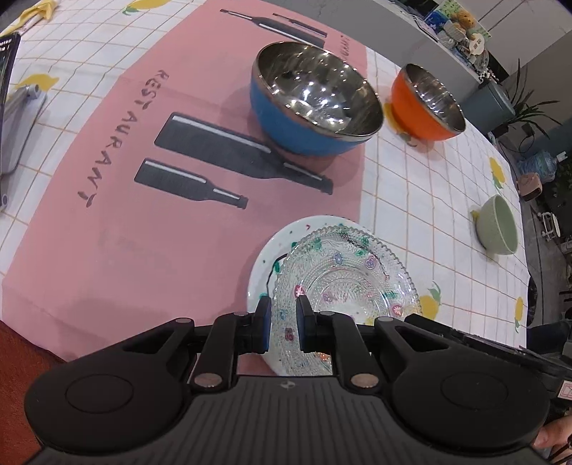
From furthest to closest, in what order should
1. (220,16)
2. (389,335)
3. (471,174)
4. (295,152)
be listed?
(471,174)
(220,16)
(295,152)
(389,335)

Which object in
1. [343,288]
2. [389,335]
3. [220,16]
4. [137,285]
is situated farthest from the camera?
[220,16]

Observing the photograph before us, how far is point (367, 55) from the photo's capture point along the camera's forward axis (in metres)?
0.388

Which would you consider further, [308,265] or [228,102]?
[228,102]

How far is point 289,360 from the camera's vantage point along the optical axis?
6.60 inches

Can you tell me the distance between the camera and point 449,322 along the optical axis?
0.279 m

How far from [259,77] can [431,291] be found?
0.285 m

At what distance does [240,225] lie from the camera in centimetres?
21.7

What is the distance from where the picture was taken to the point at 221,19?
11.27 inches

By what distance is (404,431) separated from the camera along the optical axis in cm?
4.1

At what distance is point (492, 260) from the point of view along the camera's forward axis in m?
0.359

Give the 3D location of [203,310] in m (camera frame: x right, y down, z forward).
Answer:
(-0.063, 0.053, 0.188)

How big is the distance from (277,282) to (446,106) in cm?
38.3

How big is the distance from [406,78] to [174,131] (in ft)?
0.950

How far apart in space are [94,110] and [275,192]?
8.11 inches

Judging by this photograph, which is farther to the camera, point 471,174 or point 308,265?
point 471,174

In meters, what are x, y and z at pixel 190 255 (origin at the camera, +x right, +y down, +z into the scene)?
(-0.074, 0.013, 0.196)

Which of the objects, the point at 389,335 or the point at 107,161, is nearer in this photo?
the point at 389,335

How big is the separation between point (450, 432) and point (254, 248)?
0.632 feet

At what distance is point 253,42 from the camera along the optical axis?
0.291 meters

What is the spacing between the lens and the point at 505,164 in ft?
1.750

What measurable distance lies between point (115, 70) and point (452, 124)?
0.459 metres

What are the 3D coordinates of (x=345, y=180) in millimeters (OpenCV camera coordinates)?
(62, -62, 273)
